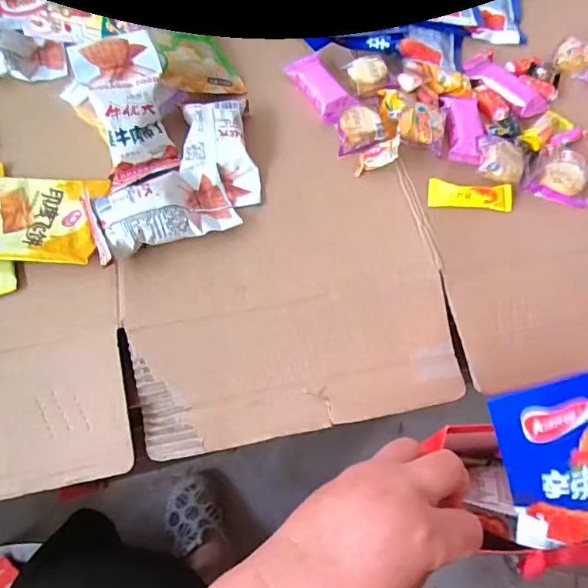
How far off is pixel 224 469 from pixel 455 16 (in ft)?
2.45

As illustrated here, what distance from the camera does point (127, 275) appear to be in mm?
417

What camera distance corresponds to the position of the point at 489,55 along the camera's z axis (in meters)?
0.56

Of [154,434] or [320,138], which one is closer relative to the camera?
[154,434]

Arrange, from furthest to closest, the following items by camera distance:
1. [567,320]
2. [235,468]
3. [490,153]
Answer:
[235,468]
[490,153]
[567,320]

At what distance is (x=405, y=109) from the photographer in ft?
1.60

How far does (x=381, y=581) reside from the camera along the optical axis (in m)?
0.24

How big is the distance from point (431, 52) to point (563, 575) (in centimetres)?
77.9

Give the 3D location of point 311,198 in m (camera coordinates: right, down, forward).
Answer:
(0.017, -0.094, 0.463)

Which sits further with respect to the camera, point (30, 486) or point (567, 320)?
point (567, 320)

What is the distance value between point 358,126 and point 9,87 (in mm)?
400

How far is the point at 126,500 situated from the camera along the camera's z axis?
0.80 m

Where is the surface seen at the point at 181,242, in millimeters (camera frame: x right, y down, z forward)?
(-103, -47, 431)

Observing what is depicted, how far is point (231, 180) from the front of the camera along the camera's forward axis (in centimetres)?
46.2

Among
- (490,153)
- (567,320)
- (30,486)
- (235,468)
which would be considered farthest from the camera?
(235,468)

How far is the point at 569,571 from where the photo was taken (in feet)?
2.39

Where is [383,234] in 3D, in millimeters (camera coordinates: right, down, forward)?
(84, -56, 441)

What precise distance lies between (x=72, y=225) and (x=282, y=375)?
9.39 inches

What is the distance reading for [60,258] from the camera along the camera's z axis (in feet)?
1.36

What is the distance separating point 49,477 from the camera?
367mm

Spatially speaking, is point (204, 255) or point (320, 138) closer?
point (204, 255)

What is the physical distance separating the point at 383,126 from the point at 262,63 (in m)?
0.17

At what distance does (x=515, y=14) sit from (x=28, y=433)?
72.3cm
